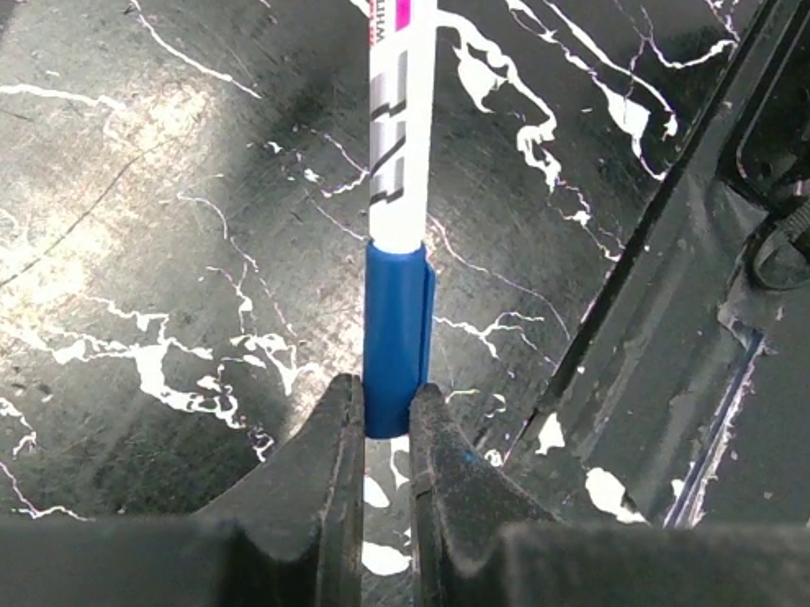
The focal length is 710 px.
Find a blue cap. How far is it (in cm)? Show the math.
Pixel: (400, 331)
Edges: (363, 340), (430, 341)
Apparent size = √((430 - 363)² + (341 - 340)²) = 67 px
Physical size ≈ 1.3 cm
Depth = focal length · physical size / apparent size = 710 · 1.3 / 67 = 13.8 cm
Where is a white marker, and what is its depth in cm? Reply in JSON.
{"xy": [396, 110], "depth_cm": 11.4}
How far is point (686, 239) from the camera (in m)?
0.266
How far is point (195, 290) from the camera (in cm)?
20.0
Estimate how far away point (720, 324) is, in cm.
26.7
